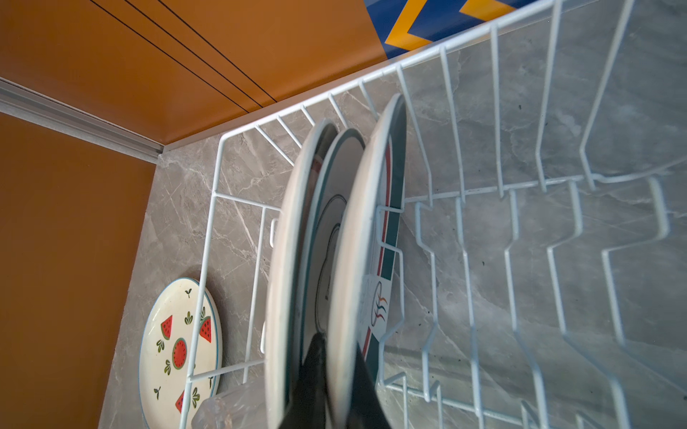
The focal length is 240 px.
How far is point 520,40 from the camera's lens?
8.78 inches

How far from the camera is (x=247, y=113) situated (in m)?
0.45

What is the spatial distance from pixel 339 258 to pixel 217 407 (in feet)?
0.62

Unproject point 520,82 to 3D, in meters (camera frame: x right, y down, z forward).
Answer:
(0.166, -0.105, 0.216)

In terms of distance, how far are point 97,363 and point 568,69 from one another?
2.879 ft

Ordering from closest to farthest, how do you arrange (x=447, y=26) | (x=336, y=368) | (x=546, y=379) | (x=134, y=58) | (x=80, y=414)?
(x=336, y=368) < (x=546, y=379) < (x=447, y=26) < (x=134, y=58) < (x=80, y=414)

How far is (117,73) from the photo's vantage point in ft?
1.27

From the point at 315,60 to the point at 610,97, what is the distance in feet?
1.00

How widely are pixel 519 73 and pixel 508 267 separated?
0.16 m

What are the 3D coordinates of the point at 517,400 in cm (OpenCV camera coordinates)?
(13.1, 13.0, 17.3)

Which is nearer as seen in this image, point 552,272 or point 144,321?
point 552,272

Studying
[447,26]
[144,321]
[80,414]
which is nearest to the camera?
[447,26]

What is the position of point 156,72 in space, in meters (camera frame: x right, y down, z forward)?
(-0.279, -0.199, 0.376)

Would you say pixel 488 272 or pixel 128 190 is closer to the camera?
pixel 488 272

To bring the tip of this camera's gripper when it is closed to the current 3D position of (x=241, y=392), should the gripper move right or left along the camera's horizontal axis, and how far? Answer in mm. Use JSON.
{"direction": "left", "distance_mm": 74}

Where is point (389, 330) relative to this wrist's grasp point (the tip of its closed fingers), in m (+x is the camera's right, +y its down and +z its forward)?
(0.052, 0.058, 0.134)

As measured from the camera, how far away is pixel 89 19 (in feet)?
0.97

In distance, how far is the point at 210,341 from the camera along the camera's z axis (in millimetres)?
337

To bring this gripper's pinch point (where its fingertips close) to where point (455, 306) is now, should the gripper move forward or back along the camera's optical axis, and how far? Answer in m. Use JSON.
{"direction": "forward", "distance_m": 0.110}

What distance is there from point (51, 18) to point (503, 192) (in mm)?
547

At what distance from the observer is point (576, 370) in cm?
16.2

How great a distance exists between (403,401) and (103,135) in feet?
2.37

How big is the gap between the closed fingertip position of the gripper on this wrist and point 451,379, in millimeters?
161

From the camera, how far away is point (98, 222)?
52.8 centimetres

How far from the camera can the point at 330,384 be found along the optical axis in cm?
6.5

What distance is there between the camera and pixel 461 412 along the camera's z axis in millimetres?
188

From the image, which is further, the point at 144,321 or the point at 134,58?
the point at 144,321
